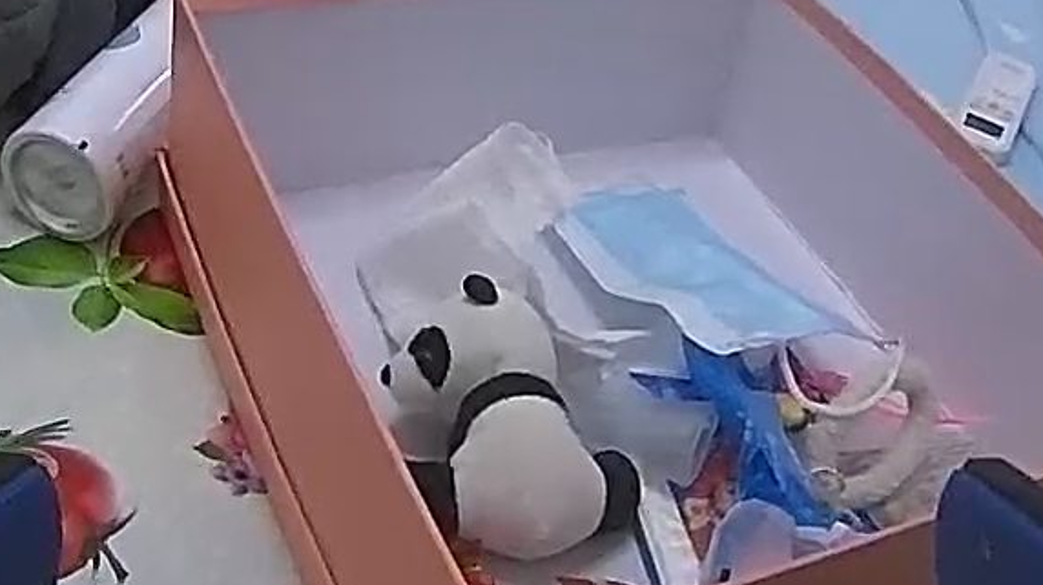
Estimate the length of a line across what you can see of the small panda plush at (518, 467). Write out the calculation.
Actual size ≈ 10.3 cm
Endpoints: (428, 321), (569, 549)
Size in the image = √((569 - 428)² + (549 - 321)²) = 268 px
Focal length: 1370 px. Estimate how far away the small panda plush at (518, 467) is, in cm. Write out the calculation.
Distance from the camera = focal length × actual size / size in the image = 1370 × 10.3 / 268 = 52.7 cm
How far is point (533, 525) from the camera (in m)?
0.48
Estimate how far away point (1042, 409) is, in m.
0.55
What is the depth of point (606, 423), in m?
0.55
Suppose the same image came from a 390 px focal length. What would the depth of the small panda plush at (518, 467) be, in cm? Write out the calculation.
Distance from the camera = focal length × actual size / size in the image = 390 × 10.3 / 268 = 15.0 cm
